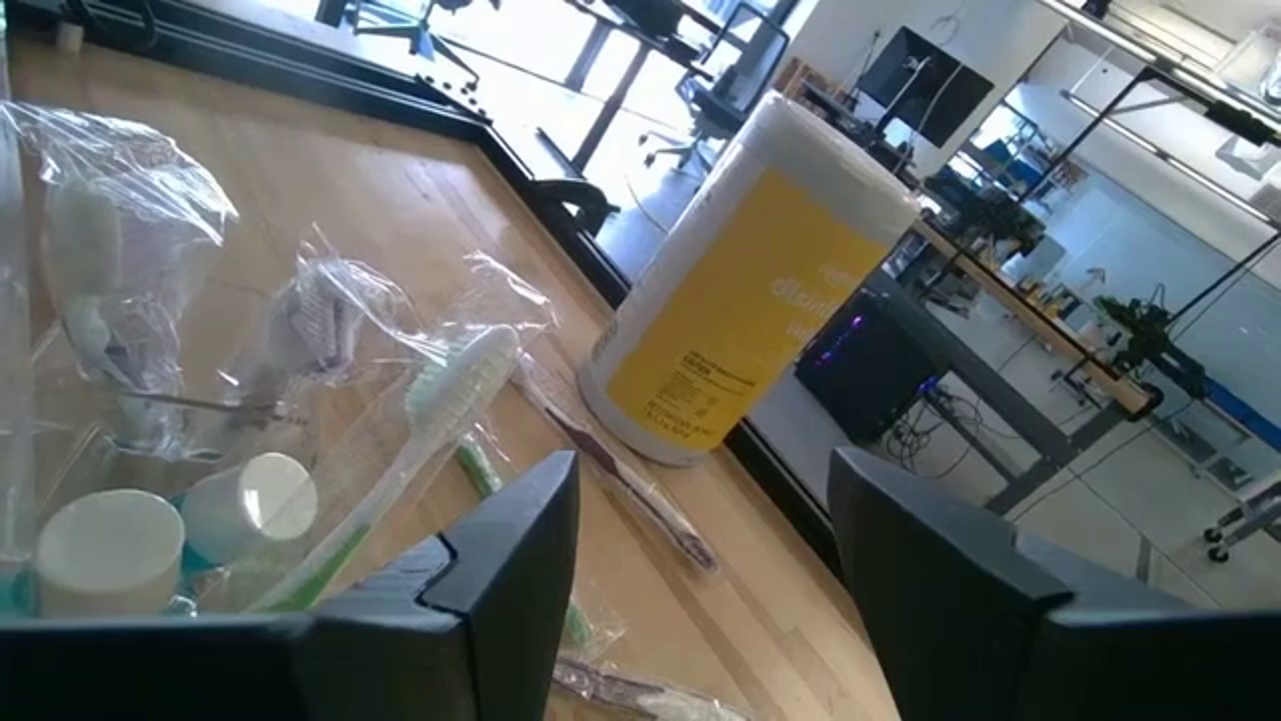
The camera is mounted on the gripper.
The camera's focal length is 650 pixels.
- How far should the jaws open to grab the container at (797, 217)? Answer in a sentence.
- The estimated width of the container at (797, 217) is 10.1 cm.
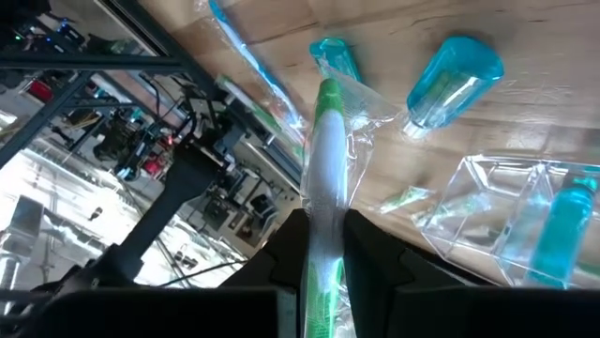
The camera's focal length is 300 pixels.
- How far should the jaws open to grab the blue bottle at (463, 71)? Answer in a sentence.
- The estimated width of the blue bottle at (463, 71) is 3.5 cm.
